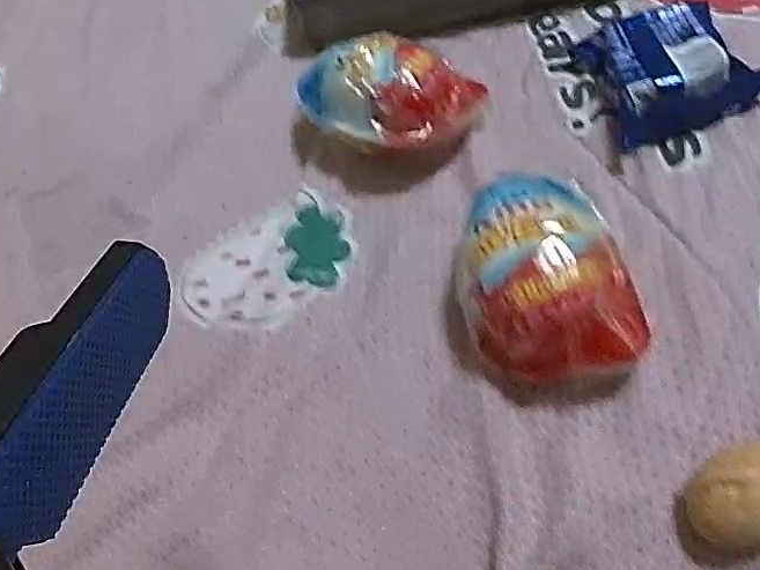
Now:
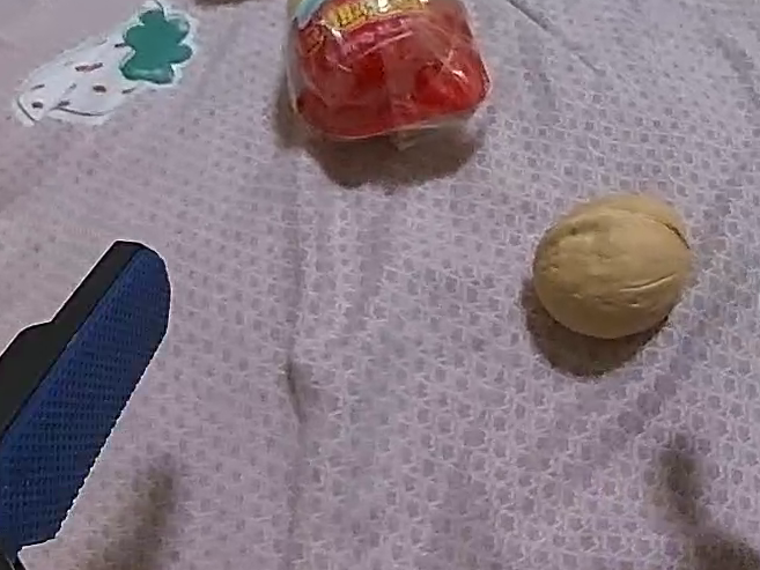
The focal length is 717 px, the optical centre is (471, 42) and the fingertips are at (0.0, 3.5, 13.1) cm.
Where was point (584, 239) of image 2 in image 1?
[730, 492]
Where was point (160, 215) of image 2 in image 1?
[355, 434]
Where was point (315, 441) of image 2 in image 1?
out of view
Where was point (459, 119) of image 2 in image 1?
[623, 363]
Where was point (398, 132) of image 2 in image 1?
[572, 376]
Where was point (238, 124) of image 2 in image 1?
[414, 341]
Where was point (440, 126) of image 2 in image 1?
[607, 370]
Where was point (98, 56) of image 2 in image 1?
[261, 256]
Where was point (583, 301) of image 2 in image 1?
[725, 532]
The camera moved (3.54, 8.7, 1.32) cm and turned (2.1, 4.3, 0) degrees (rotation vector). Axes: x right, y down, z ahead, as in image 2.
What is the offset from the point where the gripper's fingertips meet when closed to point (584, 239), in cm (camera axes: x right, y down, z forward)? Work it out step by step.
Match in image 1: (730, 492)
Lens distortion: too large to triangulate
Depth ≈ 14.3 cm
Right of the camera ≈ 2.3 cm
Down from the camera ≈ 4.1 cm
From the fingertips = (right, down, depth) - fingertips = (2.3, 4.1, 14.3) - (0.0, 3.5, 13.1) = (2.3, 0.6, 1.2) cm
Between the fingers? maybe
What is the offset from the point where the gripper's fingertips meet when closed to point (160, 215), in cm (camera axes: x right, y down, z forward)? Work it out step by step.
Match in image 1: (355, 434)
Lens distortion: too large to triangulate
Depth ≈ 18.6 cm
Right of the camera ≈ -8.9 cm
Down from the camera ≈ 4.9 cm
From the fingertips = (right, down, depth) - fingertips = (-8.9, 4.9, 18.6) - (0.0, 3.5, 13.1) = (-8.9, 1.4, 5.5) cm
Between the fingers? no
